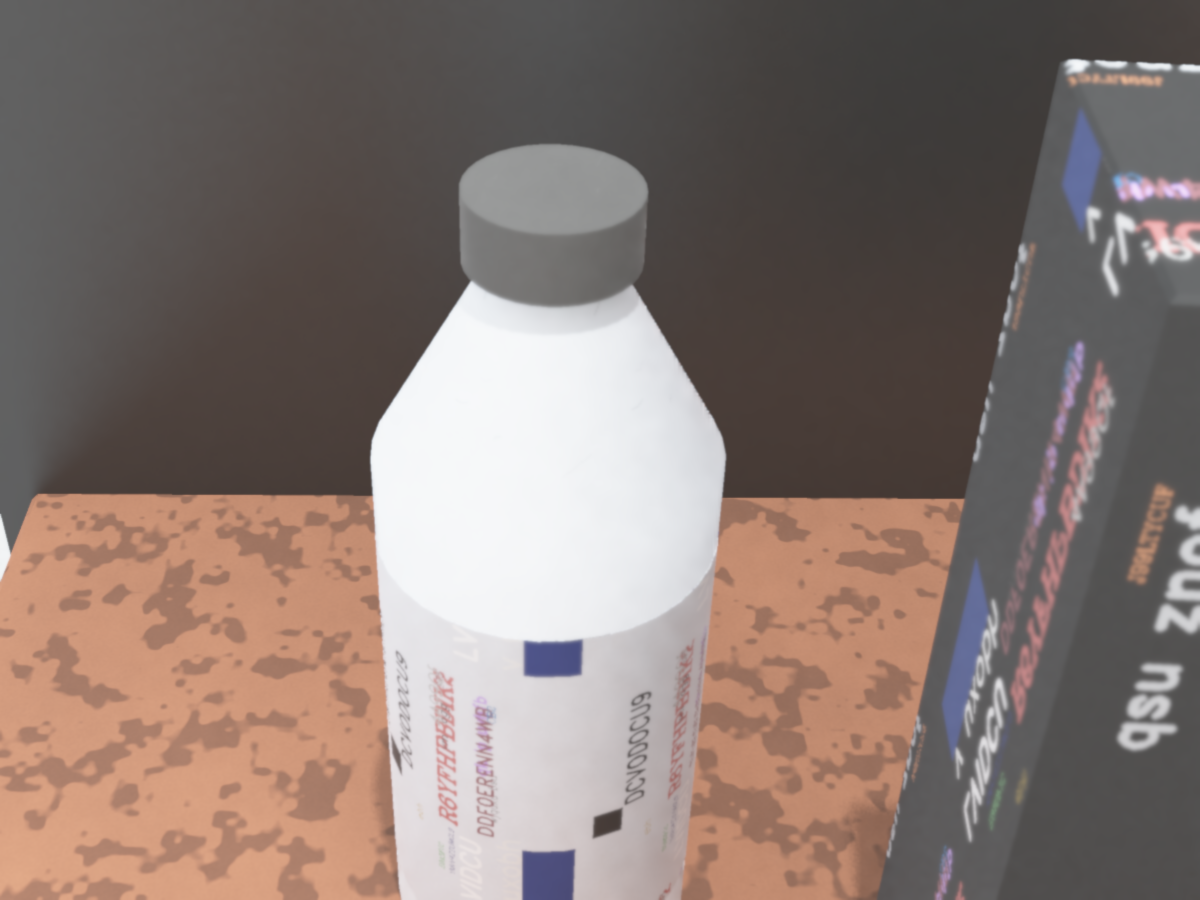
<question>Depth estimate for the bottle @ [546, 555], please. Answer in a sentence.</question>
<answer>The range from the camera to the bottle @ [546, 555] is 26.4 centimetres.</answer>
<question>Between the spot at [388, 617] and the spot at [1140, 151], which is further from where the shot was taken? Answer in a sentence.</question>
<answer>Between the spot at [1140, 151] and the spot at [388, 617], the object deeper in the scene is the spot at [388, 617].</answer>
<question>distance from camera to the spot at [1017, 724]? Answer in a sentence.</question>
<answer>The picture puts the spot at [1017, 724] at a depth of 22.4 centimetres.</answer>
